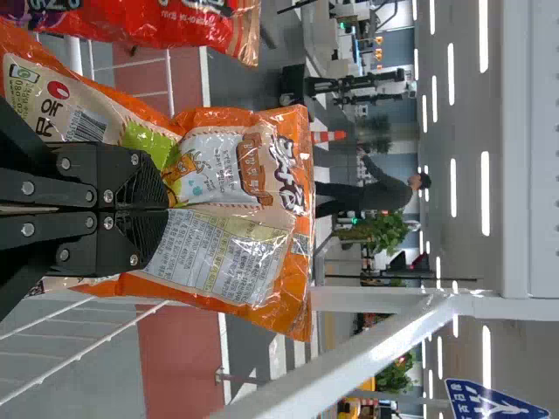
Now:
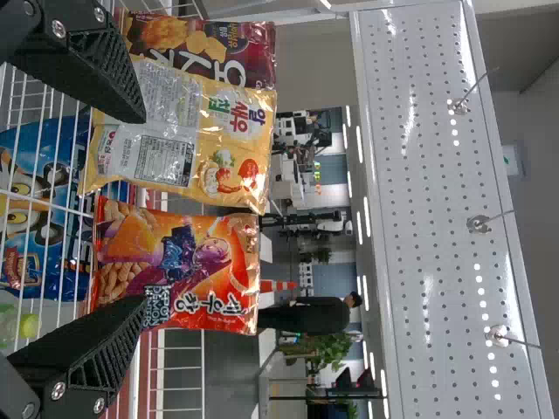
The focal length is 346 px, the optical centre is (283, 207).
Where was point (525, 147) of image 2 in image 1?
out of view
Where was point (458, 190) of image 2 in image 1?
out of view
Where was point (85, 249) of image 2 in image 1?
out of view
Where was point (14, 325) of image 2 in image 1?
out of view
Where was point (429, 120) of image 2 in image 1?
out of view
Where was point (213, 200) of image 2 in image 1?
out of view
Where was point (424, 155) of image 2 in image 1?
out of view
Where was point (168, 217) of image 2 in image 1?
out of view
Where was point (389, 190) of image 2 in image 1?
out of view
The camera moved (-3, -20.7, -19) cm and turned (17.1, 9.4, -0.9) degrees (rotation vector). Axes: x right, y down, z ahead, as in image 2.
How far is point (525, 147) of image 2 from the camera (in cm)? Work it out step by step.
Same point in image 1: out of view, so can't triangulate
Estimated depth ≈ 241.5 cm
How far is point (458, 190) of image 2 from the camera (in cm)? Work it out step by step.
Same point in image 1: out of view, so can't triangulate
Estimated depth ≈ 47.7 cm
